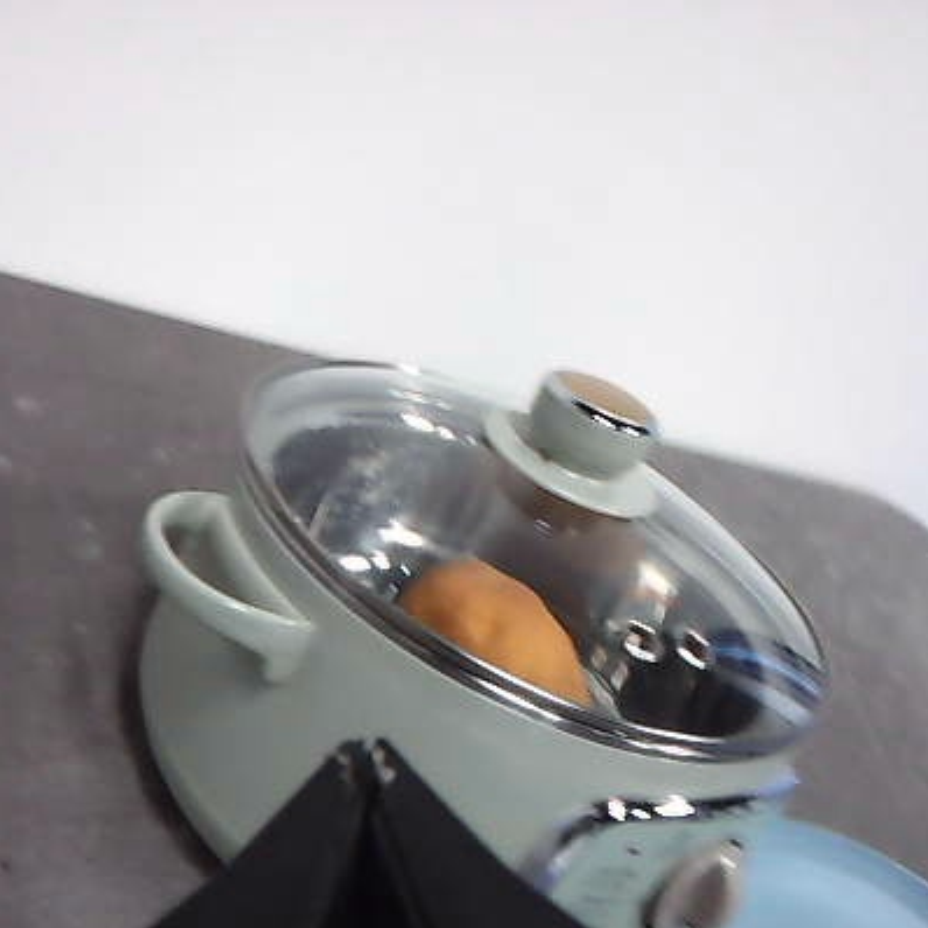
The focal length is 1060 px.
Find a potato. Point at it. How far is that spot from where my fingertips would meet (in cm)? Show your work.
Where the fingertips would meet: at (364, 774), depth ≈ 13.3 cm
Potato: at (488, 621), depth ≈ 40.0 cm
Forward = object depth - fingertip depth = 40.0 - 13.3 = 26.7 cm
Right of the fingertips ≈ 4.7 cm
Down from the fingertips ≈ -0.4 cm
Total distance = √(forward² + right² + down²) = √(26.7² + 4.7² + (-0.4)²) = 27.1 cm
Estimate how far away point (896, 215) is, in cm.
96.6
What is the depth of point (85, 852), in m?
0.375
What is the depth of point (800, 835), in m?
0.511
